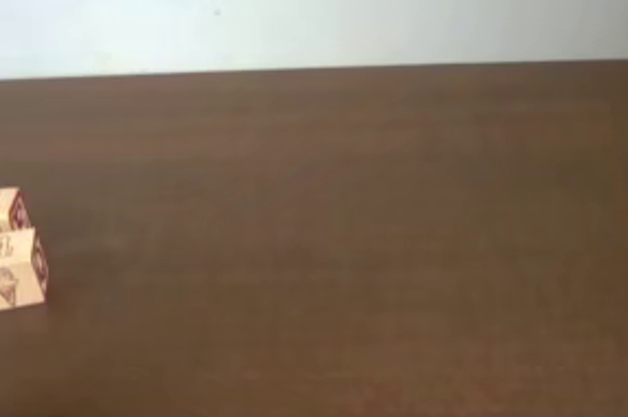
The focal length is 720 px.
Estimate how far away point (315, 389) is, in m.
0.32
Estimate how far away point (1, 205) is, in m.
0.40
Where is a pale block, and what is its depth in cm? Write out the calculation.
Pixel: (9, 273)
Edges: (2, 232), (15, 306)
Apparent size = sqrt((15 - 2)^2 + (306 - 232)^2) = 75 px
Actual size ≈ 3.9 cm
Depth = focal length * actual size / apparent size = 720 * 3.9 / 75 = 37.4 cm
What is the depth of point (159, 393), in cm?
32.2
